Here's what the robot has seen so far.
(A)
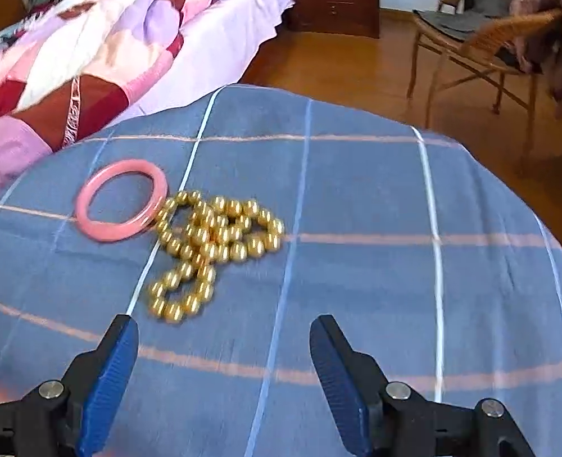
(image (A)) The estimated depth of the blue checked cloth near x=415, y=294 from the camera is 19 cm.
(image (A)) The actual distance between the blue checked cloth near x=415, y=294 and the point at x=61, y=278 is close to 24 cm.
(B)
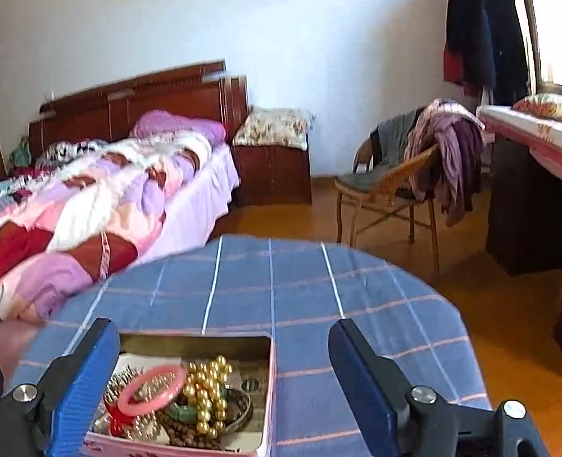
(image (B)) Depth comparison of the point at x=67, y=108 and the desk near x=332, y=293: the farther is the point at x=67, y=108.
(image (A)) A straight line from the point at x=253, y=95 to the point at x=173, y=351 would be 24 cm long.
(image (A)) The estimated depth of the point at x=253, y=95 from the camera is 31 cm.
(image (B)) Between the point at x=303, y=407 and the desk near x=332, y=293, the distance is 20 cm.
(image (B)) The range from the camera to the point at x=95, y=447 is 24 cm.
